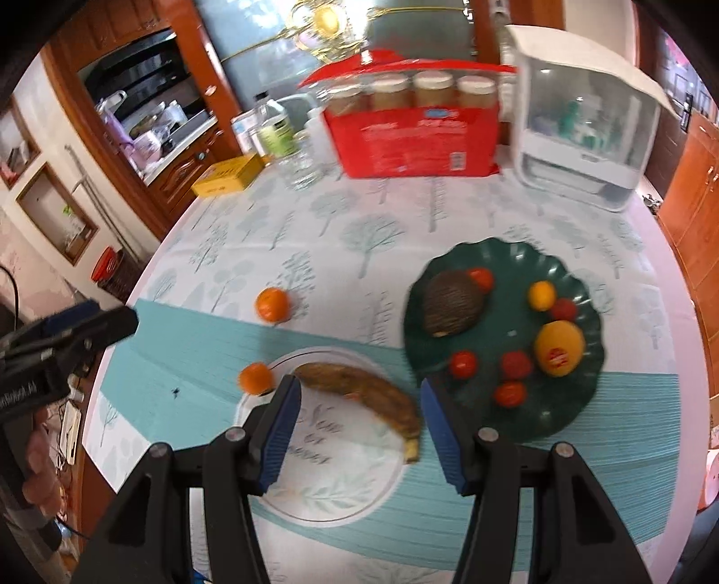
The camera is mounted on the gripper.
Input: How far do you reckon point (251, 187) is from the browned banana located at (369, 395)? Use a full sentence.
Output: The direct distance between point (251, 187) and the browned banana located at (369, 395) works out to 55.2 cm.
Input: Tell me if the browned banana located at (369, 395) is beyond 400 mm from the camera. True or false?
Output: false
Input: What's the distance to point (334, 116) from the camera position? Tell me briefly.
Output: The z-distance from the camera to point (334, 116) is 35.7 cm.
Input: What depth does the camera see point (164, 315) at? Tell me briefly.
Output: The camera is separated from point (164, 315) by 41.2 cm.
